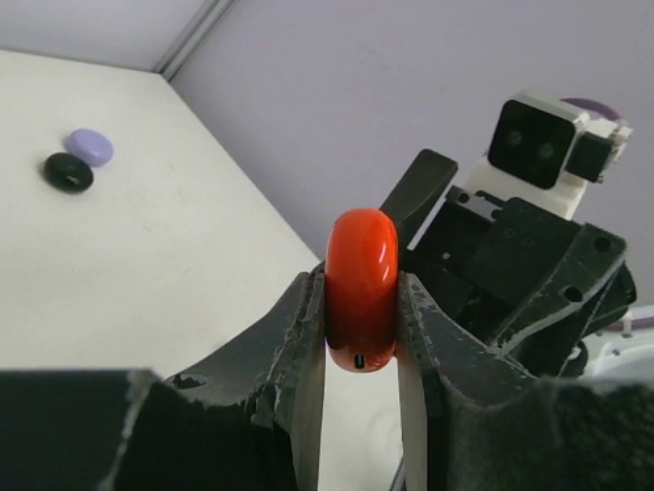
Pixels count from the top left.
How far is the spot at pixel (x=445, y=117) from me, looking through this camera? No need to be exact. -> 778 millimeters
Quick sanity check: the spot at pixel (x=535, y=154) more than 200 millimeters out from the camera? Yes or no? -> Yes
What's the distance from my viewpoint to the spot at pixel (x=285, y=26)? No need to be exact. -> 841 millimeters
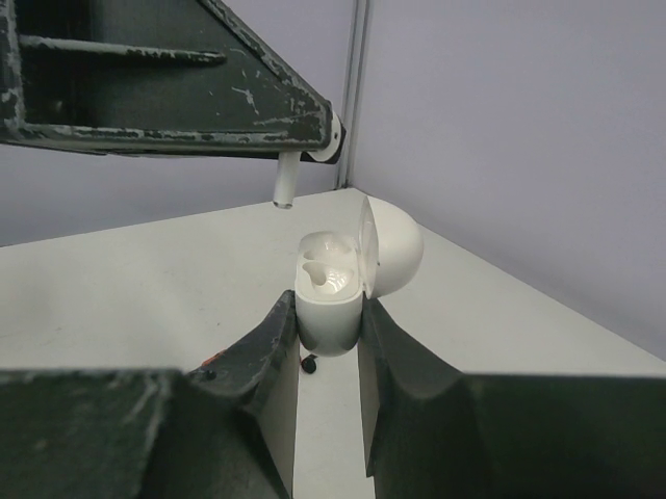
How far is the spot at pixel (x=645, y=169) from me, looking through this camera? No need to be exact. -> 477 millimeters
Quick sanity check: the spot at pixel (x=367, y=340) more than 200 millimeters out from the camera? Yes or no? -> No
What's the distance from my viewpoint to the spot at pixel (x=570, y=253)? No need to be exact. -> 568 millimeters
